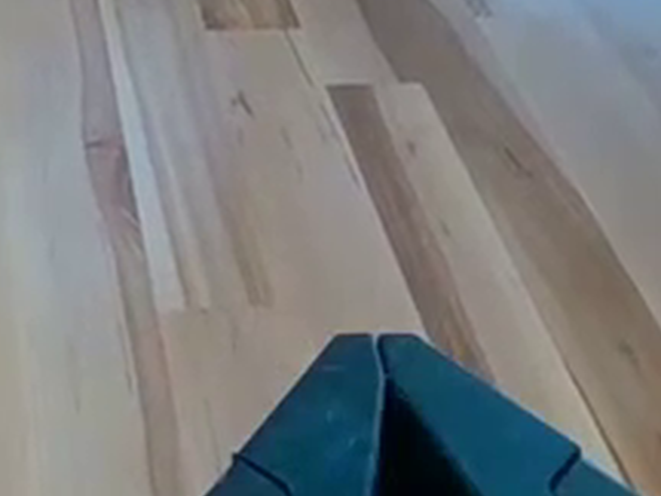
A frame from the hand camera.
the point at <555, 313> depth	35.5 centimeters
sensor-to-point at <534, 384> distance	33.2 centimeters
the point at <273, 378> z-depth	31.4 centimeters
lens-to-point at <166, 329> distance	31.9 centimeters
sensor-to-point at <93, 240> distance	33.9 centimeters
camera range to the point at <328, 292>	34.2 centimeters
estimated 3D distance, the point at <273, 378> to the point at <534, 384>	8.7 centimeters
